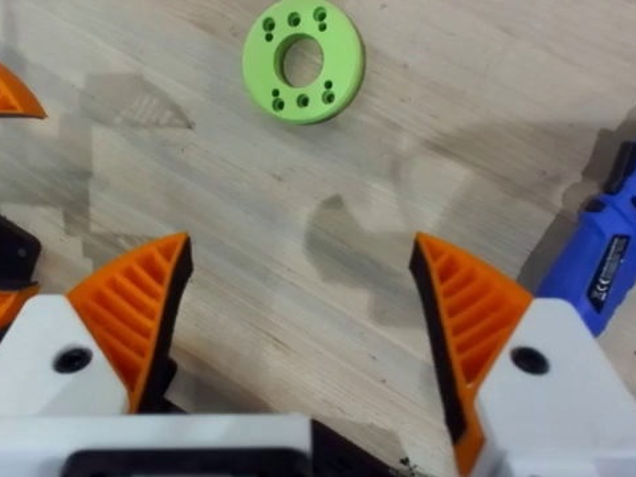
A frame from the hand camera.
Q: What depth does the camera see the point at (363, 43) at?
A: I'd estimate 0.358 metres.
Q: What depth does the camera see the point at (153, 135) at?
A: I'd estimate 0.406 metres.
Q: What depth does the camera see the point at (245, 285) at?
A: I'd estimate 0.415 metres.
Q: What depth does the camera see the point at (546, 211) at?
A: I'd estimate 0.355 metres.
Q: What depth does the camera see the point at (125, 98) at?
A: I'd estimate 0.406 metres.
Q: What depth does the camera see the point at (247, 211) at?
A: I'd estimate 0.402 metres.
